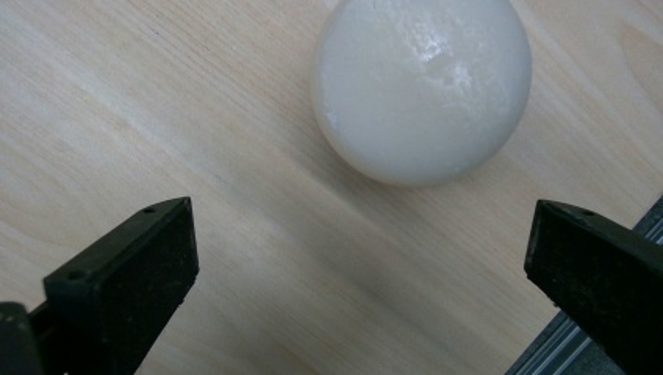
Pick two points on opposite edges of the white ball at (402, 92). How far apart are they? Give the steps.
Physical size ≈ 6.1 cm
Edge pixels: (313, 92), (529, 92)
Apparent size = 529 - 313 = 216 px
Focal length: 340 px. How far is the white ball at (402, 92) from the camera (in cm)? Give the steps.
Depth = focal length · physical size / apparent size = 340 · 6.1 / 216 = 9.6 cm
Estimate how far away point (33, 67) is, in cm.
12.8
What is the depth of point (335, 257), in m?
0.138
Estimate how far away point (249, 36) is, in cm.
12.8
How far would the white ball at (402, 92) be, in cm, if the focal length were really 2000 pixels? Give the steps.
Depth = focal length · physical size / apparent size = 2000 · 6.1 / 216 = 56.5 cm
